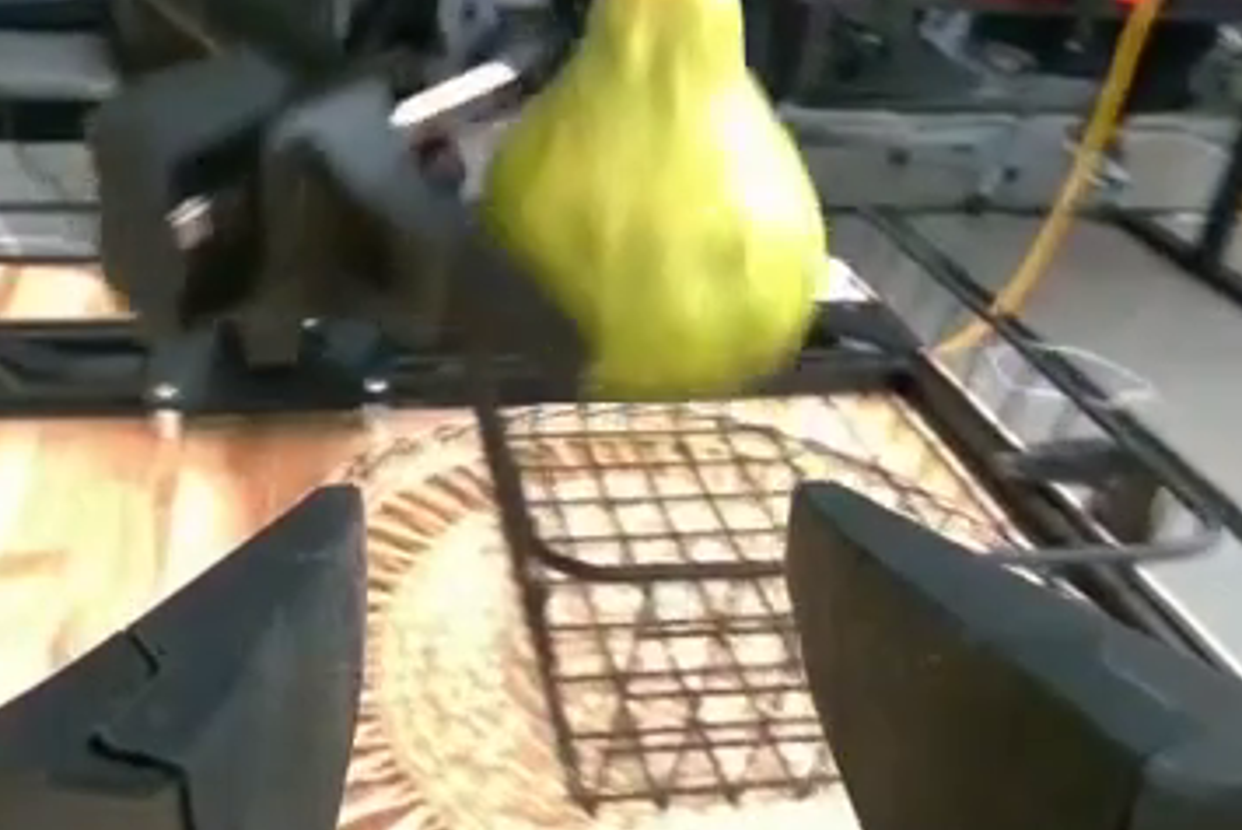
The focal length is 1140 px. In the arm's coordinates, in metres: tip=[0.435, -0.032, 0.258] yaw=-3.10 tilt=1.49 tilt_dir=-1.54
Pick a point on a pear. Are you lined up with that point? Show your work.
Pear: at (659, 159)
Where the gripper would land, going straight down: below the picture
Error right in the picture ≈ 0.017 m
Error up in the picture ≈ 0.087 m
Picture right, in the arm's axes = (cos(yaw), sin(yaw)) = (cos(-3.10), sin(-3.10)) = (-0.999, -0.042)
Picture up, in the arm's axes = (-sin(yaw), cos(yaw)) = (0.042, -0.999)
Move = error right * picture right + error up * picture up = 0.017 * (-0.999, -0.042) + 0.087 * (0.042, -0.999) = (-0.013, -0.088) m
Goal = tip + move = (0.435, -0.032) + (-0.013, -0.088) = (0.422, -0.120) m
Distance to move = sqrt((-0.013)^2 + (-0.088)^2) = 0.089 m
Lined up (within 0.02 m)? 0.089 >= 0.02, so no
